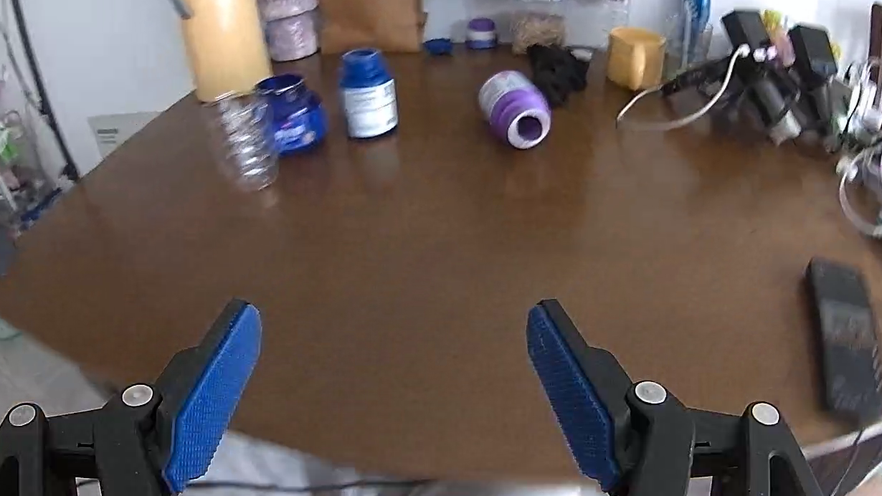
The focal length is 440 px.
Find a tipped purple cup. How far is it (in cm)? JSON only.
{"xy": [514, 111], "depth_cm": 43.8}
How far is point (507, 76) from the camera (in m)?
0.49
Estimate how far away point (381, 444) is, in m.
0.22
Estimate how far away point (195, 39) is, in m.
0.64
